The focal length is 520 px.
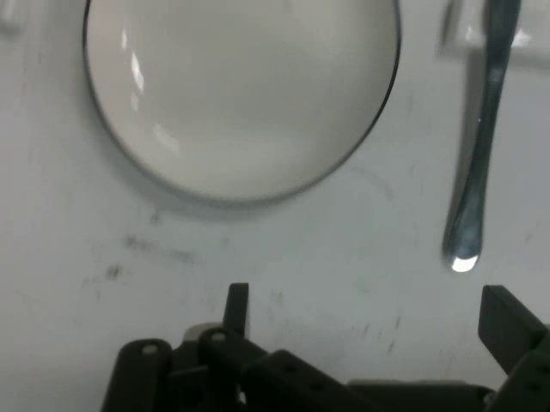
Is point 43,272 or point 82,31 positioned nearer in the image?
point 82,31

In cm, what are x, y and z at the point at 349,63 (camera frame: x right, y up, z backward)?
(4.4, 8.5, -31.2)

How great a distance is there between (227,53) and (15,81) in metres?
0.136

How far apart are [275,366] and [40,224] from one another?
26.8cm

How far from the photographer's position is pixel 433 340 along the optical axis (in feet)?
1.065

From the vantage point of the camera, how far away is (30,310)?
13.16 inches

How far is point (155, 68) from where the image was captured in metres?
0.318

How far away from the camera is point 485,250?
0.320 metres

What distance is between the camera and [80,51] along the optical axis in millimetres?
324

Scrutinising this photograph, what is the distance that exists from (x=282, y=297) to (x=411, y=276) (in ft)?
0.266

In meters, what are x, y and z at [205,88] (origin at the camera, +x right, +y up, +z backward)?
(-0.043, 0.071, -0.318)

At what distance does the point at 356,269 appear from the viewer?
1.062 ft

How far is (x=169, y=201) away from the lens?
326 mm

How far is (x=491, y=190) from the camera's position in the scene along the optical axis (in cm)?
31.8

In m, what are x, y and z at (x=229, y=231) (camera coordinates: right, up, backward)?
(-0.029, -0.016, -0.325)

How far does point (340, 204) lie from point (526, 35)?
0.464 ft

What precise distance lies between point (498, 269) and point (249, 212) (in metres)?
0.156

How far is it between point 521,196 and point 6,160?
0.318 m

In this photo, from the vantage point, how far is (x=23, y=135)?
32.9 centimetres
